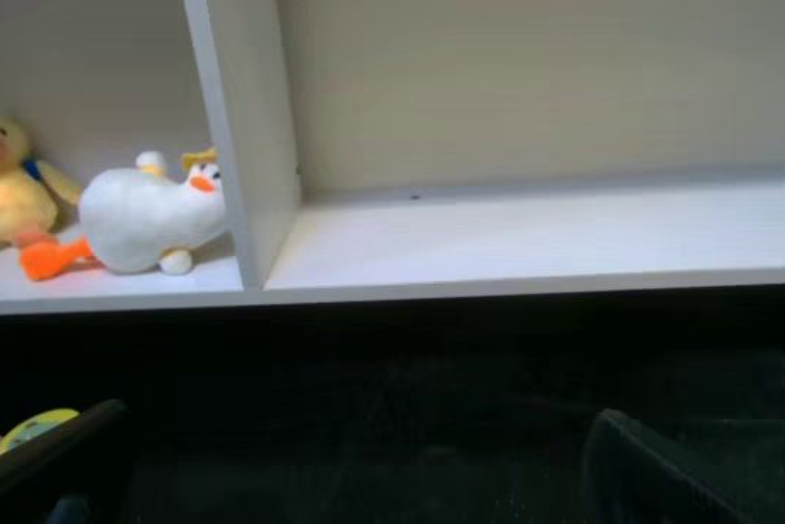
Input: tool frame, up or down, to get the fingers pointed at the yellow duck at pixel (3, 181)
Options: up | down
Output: down
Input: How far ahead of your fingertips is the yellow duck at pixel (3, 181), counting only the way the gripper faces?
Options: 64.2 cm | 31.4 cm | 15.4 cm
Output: 31.4 cm
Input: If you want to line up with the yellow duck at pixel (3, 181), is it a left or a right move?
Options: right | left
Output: left
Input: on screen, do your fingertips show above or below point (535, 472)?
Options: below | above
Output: above
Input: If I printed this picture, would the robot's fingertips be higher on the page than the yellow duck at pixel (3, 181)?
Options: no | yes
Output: no
